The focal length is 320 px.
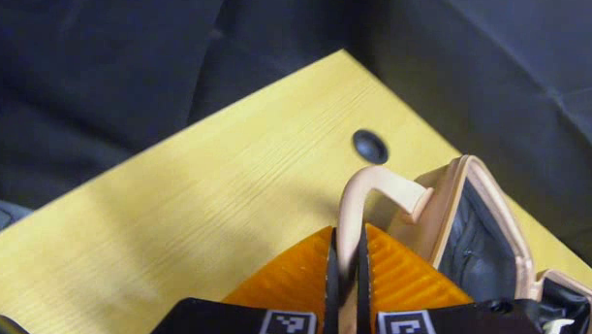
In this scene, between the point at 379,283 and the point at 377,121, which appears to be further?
the point at 377,121

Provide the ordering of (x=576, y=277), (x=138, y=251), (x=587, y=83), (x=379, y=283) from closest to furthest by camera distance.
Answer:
(x=379, y=283) → (x=138, y=251) → (x=587, y=83) → (x=576, y=277)

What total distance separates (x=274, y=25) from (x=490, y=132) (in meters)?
0.413

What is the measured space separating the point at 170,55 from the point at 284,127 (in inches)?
13.22

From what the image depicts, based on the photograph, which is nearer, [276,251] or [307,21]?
[276,251]

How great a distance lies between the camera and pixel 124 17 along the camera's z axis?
0.398 metres

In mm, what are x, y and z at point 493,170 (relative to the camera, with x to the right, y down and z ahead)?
(316, 22, 428)

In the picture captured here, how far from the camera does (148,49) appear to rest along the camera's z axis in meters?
0.468

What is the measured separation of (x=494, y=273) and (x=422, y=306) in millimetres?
245

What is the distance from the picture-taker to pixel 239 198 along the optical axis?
0.826ft

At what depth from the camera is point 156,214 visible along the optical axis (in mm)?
214

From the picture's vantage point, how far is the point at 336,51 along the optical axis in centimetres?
45.6

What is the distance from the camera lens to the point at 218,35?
0.529 m

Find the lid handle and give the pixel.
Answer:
(359,194)

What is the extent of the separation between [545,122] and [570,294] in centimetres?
30.8

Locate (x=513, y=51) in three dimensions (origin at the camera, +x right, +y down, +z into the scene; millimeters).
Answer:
(278, -157, 296)

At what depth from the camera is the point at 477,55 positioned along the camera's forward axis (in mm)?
329

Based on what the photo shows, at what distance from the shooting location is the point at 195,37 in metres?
0.478
